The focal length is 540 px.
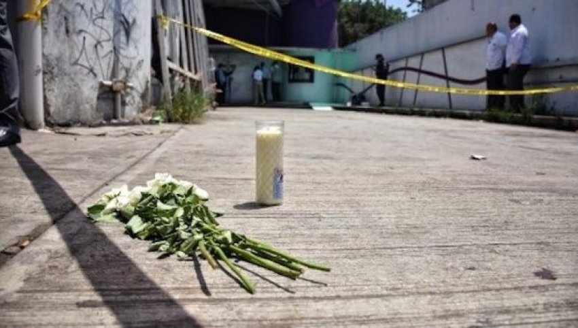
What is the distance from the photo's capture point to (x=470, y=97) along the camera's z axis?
527 inches

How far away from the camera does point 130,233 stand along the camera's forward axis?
2.12 m

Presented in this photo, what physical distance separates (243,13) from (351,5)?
28351mm

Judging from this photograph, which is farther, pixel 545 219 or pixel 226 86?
pixel 226 86

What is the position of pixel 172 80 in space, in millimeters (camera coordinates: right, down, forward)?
(-2146, -1533, 9859)

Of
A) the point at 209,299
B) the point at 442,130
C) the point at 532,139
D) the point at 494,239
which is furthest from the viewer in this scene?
the point at 442,130

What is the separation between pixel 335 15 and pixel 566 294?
2492cm

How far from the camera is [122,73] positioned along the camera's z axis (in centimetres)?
721

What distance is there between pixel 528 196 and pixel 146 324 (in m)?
2.49

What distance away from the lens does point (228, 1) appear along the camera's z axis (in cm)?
2238

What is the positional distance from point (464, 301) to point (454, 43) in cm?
1424

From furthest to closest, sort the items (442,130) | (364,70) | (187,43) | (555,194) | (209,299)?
(364,70)
(187,43)
(442,130)
(555,194)
(209,299)

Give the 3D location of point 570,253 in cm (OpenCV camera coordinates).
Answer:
(107, 34, 204)

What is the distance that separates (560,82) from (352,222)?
8.87m

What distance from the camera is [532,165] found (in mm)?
4410

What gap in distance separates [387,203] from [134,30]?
5685 millimetres

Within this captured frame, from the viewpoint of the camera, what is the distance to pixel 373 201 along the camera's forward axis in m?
2.90

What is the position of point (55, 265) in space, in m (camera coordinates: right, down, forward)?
(-0.76, 0.33, 1.75)

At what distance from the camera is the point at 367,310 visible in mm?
1496

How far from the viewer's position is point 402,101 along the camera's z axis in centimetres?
1872

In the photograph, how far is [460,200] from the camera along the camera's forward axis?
9.77 ft

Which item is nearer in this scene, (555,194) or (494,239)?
(494,239)

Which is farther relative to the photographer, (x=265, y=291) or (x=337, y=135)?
(x=337, y=135)
